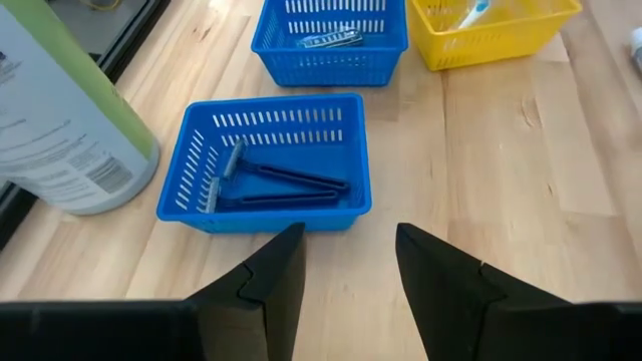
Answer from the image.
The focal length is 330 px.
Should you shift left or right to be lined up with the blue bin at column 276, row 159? I'm going with left.
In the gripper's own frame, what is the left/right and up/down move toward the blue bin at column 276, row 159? You'd move 5.6 centimetres left and 3.0 centimetres down.
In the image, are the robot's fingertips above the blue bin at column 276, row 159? No.
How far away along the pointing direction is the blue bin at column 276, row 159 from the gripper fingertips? 20.5 centimetres forward.
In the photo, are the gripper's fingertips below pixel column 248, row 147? Yes.
